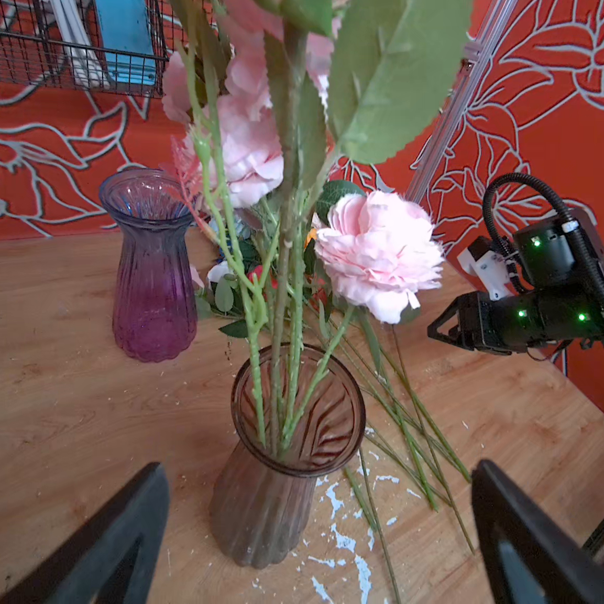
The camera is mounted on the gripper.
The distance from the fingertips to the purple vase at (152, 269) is 35.6 centimeters.
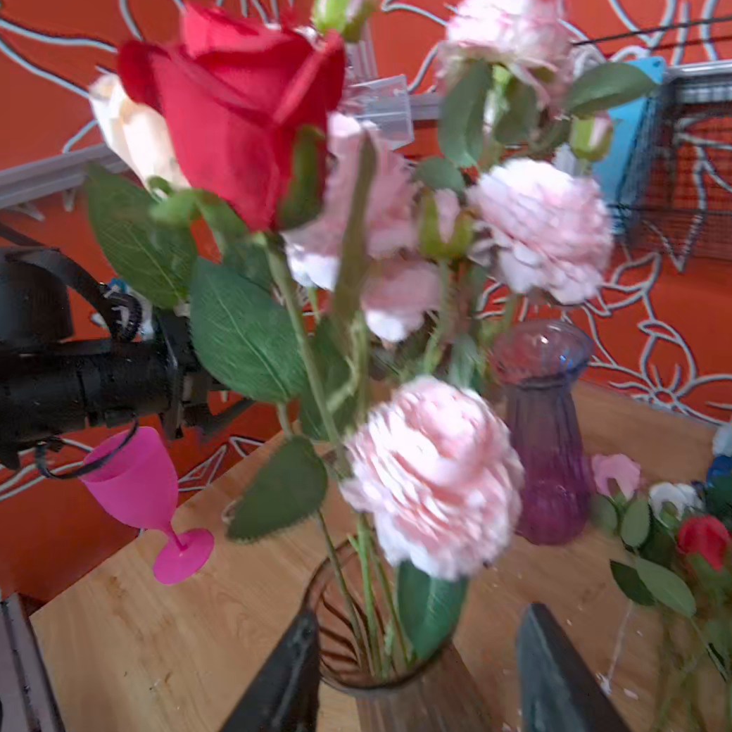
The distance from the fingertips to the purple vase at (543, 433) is 38.4 centimeters.
